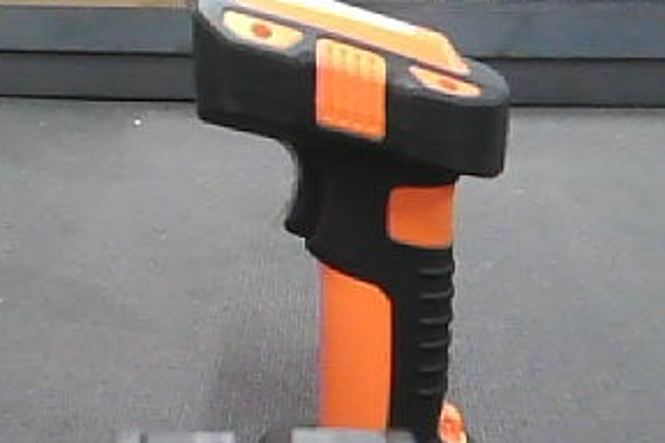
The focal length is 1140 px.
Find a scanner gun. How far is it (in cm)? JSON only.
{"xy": [365, 220], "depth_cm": 34.7}
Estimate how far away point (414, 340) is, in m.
0.366
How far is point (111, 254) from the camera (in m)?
0.631
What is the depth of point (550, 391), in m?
0.486
